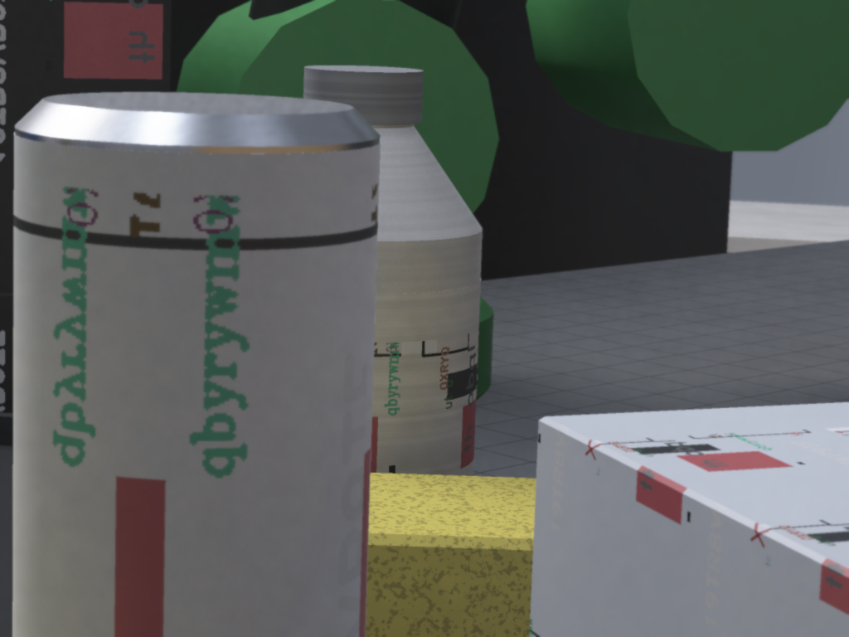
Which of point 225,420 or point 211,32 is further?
point 211,32

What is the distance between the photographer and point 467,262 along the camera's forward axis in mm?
540

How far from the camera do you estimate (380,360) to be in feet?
1.73

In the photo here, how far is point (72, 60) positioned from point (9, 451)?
12.6 centimetres

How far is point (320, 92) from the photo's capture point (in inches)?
21.18

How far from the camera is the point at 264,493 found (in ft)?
0.99

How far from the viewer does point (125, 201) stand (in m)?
0.29

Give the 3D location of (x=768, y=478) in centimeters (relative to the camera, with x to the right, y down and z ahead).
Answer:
(5.4, 2.5, 34.3)

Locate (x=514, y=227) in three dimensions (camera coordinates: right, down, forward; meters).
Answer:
(0.058, -0.059, 1.403)

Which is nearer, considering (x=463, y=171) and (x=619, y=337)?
(x=463, y=171)

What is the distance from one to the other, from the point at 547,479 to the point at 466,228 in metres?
0.17

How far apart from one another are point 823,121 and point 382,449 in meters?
0.30

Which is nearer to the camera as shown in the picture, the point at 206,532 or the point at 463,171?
the point at 206,532

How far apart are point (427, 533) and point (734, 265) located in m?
0.75

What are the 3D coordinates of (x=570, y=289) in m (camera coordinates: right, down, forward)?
(0.072, -0.014, 1.069)

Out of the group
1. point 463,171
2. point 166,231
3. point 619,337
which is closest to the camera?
point 166,231

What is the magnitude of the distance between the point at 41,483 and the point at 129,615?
23mm

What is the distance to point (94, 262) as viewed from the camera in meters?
0.30

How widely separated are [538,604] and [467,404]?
0.16m

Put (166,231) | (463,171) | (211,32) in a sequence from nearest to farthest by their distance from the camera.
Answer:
(166,231) < (463,171) < (211,32)

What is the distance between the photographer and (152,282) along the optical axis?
29.5 cm

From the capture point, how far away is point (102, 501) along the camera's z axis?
30.1 cm

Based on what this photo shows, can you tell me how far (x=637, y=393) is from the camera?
32.07 inches
